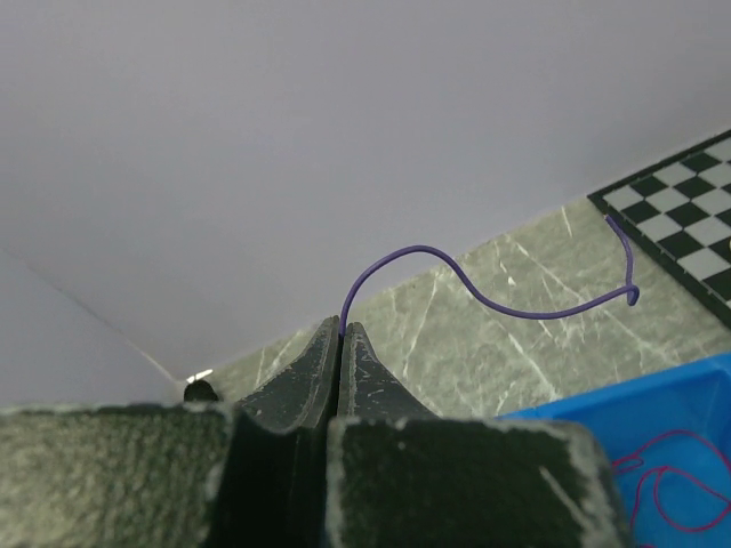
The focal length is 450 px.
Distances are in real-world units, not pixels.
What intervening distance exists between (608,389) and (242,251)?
1.499 feet

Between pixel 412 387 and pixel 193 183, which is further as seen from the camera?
pixel 412 387

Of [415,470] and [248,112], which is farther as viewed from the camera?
[248,112]

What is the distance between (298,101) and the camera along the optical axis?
0.493 m

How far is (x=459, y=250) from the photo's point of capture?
2.236ft

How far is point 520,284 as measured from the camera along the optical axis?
602 millimetres

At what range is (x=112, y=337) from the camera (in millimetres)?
646

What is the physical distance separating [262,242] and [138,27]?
276 millimetres

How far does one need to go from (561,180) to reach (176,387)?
2.238ft

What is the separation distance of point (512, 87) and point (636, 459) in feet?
1.382

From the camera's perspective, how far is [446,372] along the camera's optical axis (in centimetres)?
56.0

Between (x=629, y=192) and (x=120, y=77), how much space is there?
63.2cm

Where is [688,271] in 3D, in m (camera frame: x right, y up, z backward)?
(0.364, 0.007, -0.497)

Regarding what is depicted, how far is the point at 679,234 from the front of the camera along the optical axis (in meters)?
0.530

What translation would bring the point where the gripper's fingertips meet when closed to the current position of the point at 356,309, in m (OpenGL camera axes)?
(-0.005, -0.033, -0.545)

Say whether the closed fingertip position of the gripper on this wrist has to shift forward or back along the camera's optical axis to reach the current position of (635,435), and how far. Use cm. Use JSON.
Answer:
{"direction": "forward", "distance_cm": 25.3}

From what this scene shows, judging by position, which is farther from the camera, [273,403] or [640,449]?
[640,449]

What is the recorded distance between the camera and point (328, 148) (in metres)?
0.537

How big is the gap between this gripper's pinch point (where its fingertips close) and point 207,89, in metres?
0.415

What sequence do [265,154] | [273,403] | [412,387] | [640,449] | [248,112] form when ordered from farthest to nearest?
[412,387] > [265,154] > [248,112] > [640,449] > [273,403]

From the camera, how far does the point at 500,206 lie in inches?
25.27

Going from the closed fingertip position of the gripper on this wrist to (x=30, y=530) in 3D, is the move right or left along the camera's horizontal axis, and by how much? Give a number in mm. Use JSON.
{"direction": "left", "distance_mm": 16}

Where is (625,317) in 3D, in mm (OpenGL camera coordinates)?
(302, -47, -512)

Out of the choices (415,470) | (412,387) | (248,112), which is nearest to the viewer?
(415,470)

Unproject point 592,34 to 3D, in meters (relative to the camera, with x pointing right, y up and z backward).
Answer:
(0.263, 0.279, -0.508)

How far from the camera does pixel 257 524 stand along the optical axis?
4.7 centimetres

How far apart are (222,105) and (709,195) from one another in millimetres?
592
